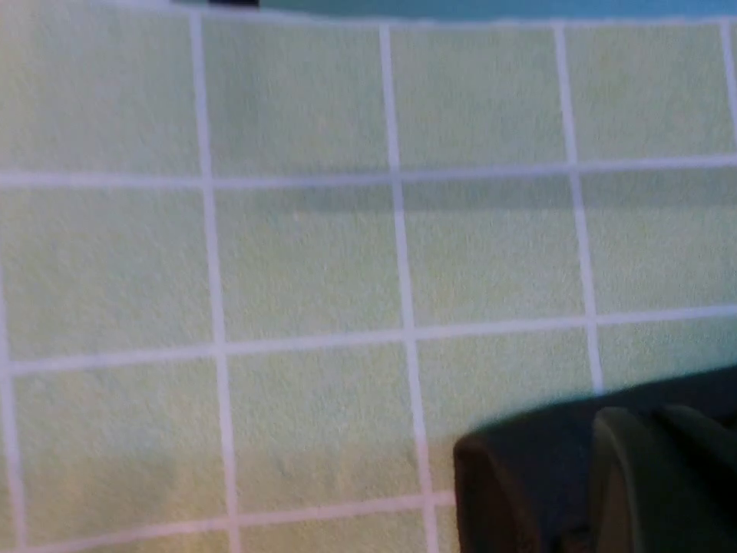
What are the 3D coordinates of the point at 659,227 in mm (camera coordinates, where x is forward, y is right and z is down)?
(183, 77, -13)

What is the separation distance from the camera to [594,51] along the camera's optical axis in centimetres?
18.8

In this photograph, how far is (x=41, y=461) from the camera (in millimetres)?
158

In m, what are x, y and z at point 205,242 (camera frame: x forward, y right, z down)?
(0.171, -0.040, -0.008)

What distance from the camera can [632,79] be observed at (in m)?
0.188

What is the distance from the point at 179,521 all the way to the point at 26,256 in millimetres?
70

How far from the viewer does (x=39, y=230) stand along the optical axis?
0.159 metres

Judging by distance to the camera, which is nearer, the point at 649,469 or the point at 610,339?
the point at 649,469

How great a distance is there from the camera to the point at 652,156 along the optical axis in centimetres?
18.5

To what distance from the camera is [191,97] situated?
17.1cm

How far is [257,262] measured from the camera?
17.3cm

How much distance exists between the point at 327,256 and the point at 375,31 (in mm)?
61

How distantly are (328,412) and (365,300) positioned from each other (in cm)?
2.9

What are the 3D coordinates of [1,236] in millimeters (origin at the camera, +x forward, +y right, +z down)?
(156, -81, -9)

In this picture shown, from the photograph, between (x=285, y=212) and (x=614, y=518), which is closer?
(x=614, y=518)

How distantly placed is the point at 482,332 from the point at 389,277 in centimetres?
2.8

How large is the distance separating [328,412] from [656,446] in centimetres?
8.8

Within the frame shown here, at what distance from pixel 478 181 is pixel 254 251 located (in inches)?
2.38

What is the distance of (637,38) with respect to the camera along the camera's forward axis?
7.45 inches

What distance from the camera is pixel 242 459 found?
0.168m

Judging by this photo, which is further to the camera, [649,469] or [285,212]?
[285,212]
